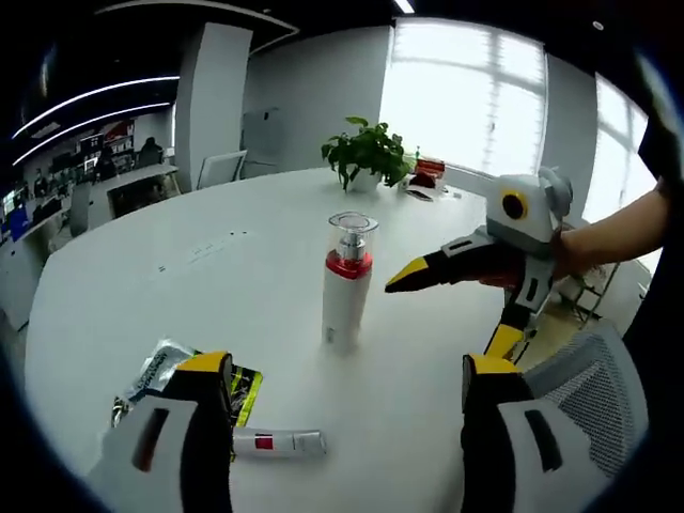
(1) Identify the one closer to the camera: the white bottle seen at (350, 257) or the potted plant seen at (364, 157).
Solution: The white bottle
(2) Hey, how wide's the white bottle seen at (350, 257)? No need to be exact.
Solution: 4 centimeters
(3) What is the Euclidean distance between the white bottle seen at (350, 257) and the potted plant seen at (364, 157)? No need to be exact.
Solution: 73 centimeters
